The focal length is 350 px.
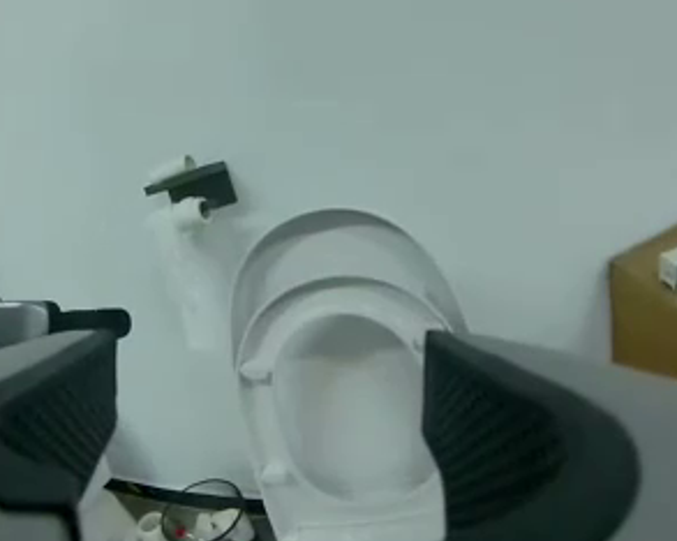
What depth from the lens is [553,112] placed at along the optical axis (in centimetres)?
59.9

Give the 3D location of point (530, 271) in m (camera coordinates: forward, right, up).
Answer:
(0.716, 0.392, -0.017)

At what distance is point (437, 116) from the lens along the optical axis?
62.4cm

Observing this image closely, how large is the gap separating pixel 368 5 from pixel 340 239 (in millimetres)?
458

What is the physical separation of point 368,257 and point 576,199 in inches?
18.07

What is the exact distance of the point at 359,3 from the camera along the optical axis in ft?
1.814

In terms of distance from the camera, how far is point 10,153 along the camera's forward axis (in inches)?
30.18

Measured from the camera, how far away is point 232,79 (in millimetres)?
631

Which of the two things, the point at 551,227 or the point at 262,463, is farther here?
the point at 551,227

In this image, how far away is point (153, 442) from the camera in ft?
3.440

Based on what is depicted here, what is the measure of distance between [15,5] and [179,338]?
1.184 meters

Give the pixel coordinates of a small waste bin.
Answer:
(220,537)

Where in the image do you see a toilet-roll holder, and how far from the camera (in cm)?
(190,190), 66.9 cm

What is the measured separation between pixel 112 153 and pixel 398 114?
27.56 inches

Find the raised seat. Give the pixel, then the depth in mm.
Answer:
(333, 315), 541 mm

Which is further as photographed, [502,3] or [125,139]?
[125,139]

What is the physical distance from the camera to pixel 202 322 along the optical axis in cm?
68.0

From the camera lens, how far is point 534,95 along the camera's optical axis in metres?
0.591

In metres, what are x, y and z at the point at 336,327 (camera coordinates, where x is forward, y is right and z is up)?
(0.562, -0.003, -0.088)
